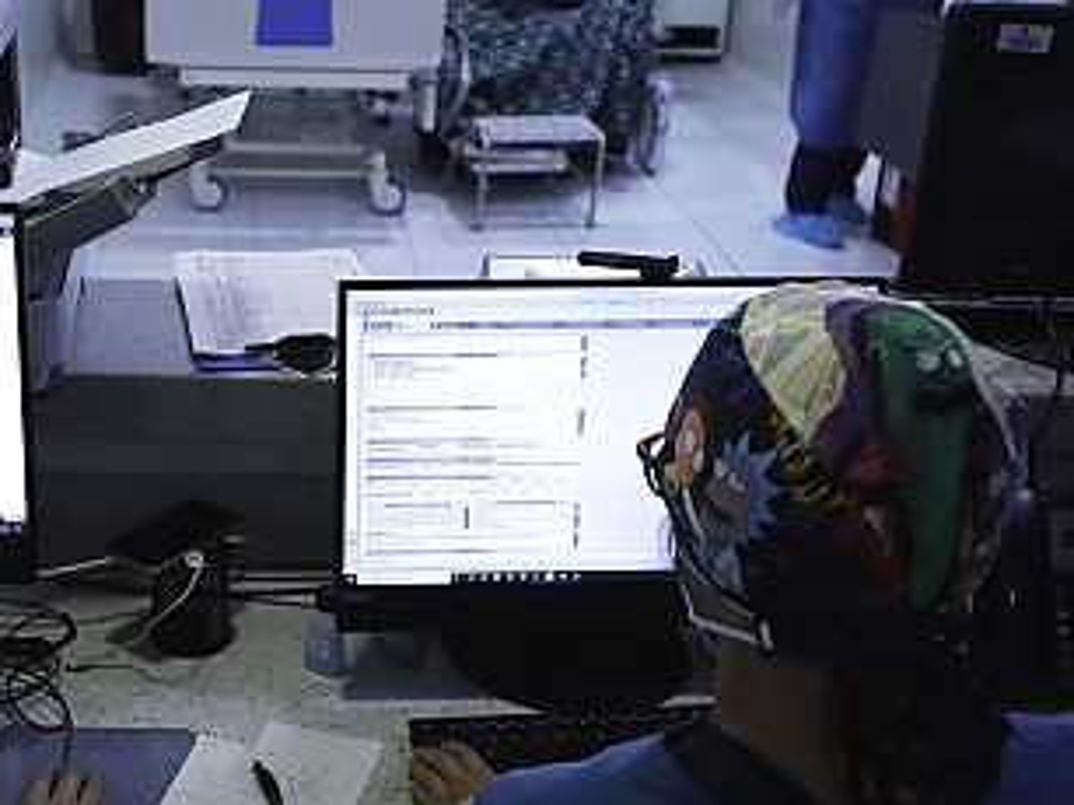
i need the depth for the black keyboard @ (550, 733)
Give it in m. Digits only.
1.35
